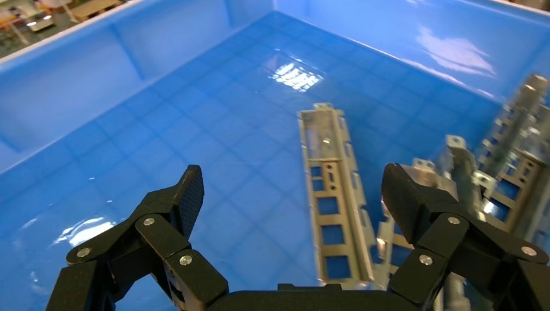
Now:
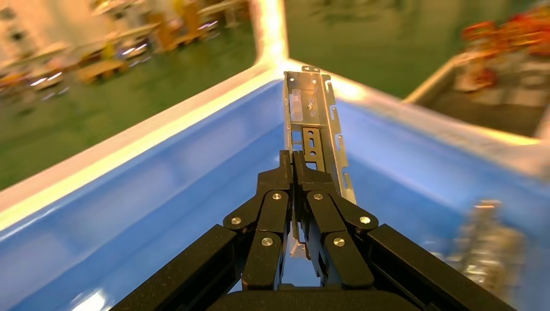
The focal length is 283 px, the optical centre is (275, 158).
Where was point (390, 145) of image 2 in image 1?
[412, 19]
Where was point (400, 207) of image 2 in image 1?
[420, 98]
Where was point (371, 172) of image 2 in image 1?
[384, 61]
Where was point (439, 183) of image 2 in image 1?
[474, 66]
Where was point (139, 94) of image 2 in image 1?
hidden
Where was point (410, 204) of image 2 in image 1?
[433, 95]
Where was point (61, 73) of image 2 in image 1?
[53, 14]
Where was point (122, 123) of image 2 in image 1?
hidden
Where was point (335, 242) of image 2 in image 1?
on the gripper
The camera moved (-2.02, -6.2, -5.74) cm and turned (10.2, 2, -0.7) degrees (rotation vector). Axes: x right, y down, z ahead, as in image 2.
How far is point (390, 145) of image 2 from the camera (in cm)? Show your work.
Same point in image 1: (412, 19)
Lens distortion: small
With the camera's turn undone = (412, 19) rotated by (-10.2, -2, 0.7) degrees = (393, 80)
Shift in y = 80 - 145 = -65 px
Pixels from centre = 80 - 158 = -78 px
Depth = (focal length · move down - pixels from centre · move ahead) / shift = (283 · (-6.2) - (-78) · (-5.74)) / (-65) = (-1754.6 - 447.72) / (-65) = -2202.32 / (-65) = 33.9 cm
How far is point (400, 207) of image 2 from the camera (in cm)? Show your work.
Same point in image 1: (420, 98)
Lens distortion: small
With the camera's turn undone = (420, 98) rotated by (-10.2, -2, 0.7) degrees = (405, 151)
Shift in y = 151 - 207 = -56 px
Pixels from centre = 151 - 158 = -7 px
Depth = (focal length · move down - pixels from centre · move ahead) / shift = (283 · (-6.2) - (-7) · (-5.74)) / (-56) = (-1754.6 - 40.18) / (-56) = -1794.78 / (-56) = 32.0 cm
